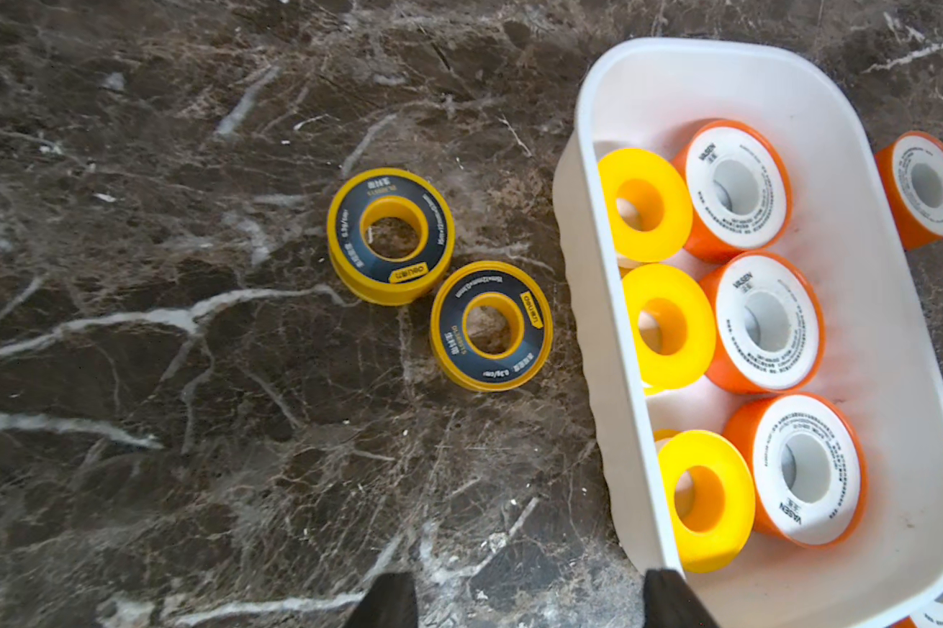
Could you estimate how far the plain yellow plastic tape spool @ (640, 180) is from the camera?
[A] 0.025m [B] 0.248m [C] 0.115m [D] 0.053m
[B] 0.248m
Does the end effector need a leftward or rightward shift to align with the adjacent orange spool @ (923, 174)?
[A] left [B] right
[B] right
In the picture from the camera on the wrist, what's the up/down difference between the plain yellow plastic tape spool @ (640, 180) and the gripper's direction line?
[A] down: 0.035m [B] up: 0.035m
[B] up: 0.035m
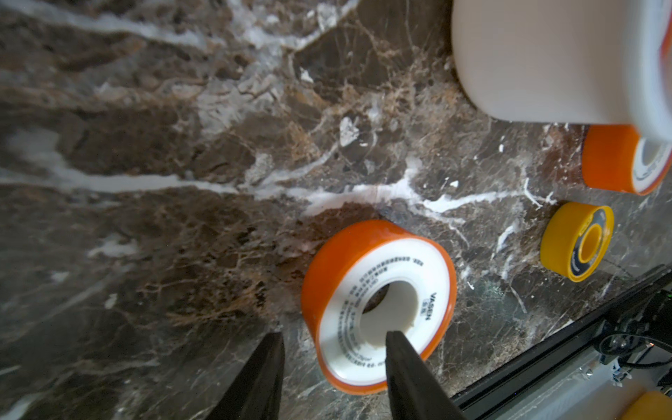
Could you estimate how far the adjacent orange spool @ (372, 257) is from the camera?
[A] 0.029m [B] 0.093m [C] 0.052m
[B] 0.093m
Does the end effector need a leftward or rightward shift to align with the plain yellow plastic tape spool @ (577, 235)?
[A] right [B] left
[A] right
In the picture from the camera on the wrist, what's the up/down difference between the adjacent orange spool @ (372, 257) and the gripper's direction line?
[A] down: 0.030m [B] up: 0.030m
[B] up: 0.030m
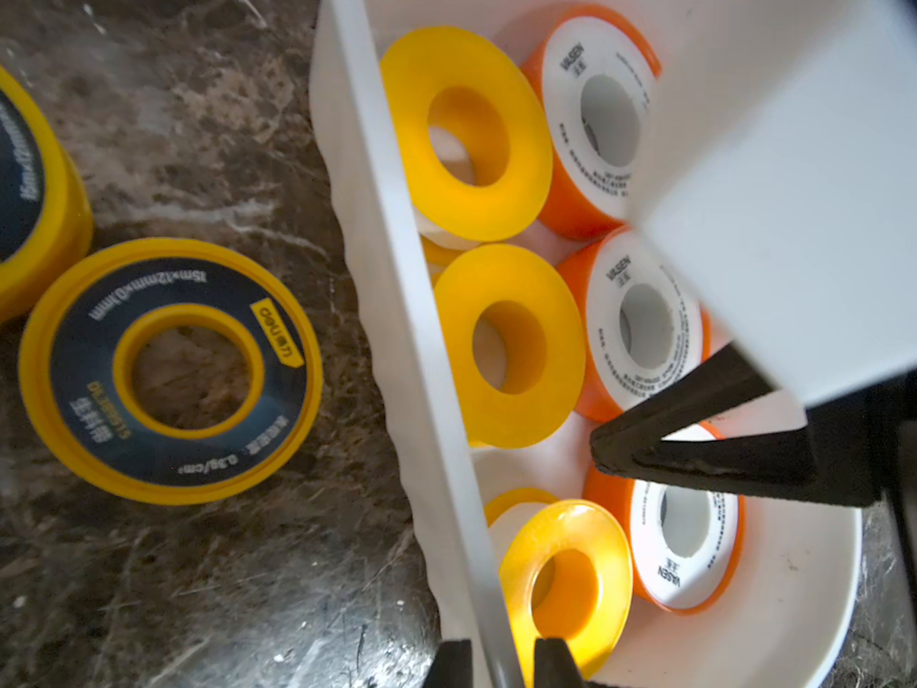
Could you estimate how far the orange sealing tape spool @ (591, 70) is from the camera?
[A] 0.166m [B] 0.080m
[A] 0.166m
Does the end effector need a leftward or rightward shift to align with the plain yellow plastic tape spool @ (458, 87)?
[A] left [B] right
[A] left
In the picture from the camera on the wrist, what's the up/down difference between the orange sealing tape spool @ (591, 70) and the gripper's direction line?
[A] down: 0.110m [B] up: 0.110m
[B] up: 0.110m
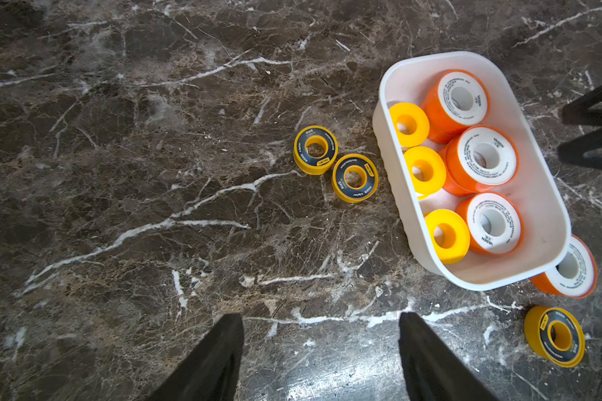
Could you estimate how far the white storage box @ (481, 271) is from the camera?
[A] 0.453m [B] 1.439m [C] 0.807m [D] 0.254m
[D] 0.254m
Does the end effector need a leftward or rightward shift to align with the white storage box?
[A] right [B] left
[A] right
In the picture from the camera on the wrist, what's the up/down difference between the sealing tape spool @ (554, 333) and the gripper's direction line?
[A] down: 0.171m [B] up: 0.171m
[A] down: 0.171m
